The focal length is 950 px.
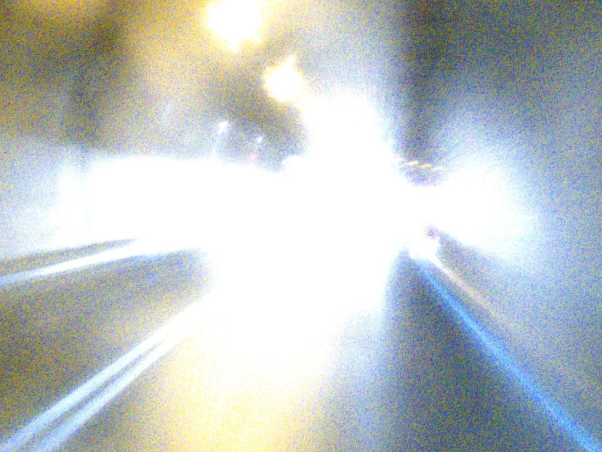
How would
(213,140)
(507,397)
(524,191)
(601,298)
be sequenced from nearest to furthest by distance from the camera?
(507,397), (601,298), (524,191), (213,140)

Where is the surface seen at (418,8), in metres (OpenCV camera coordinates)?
(2.36, -4.14, 18.88)

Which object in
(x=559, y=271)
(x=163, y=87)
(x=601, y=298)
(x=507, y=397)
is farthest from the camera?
(x=163, y=87)

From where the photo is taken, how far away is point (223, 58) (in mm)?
25587

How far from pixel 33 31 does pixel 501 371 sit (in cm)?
1412

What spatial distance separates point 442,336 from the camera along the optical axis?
10508 millimetres

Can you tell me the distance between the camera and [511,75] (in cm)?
1834

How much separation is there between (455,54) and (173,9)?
7.80 m

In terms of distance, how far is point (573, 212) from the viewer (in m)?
13.8

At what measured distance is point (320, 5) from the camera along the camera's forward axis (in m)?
18.7

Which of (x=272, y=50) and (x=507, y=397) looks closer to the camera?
(x=507, y=397)

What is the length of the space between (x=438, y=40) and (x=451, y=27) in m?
1.89

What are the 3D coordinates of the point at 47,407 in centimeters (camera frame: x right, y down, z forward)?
(-177, 121, 685)

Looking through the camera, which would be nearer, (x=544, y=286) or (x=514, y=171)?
(x=544, y=286)

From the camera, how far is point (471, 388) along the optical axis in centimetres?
778

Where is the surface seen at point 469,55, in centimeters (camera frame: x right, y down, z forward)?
(397, -381, 2217)

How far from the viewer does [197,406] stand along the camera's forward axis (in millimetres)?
7069

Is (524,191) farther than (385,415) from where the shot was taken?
Yes

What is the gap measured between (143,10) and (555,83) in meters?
8.44

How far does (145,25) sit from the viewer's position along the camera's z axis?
20.5 metres

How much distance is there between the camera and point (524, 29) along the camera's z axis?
1577 cm

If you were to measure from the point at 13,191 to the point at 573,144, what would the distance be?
1186cm

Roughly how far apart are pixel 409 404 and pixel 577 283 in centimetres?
622
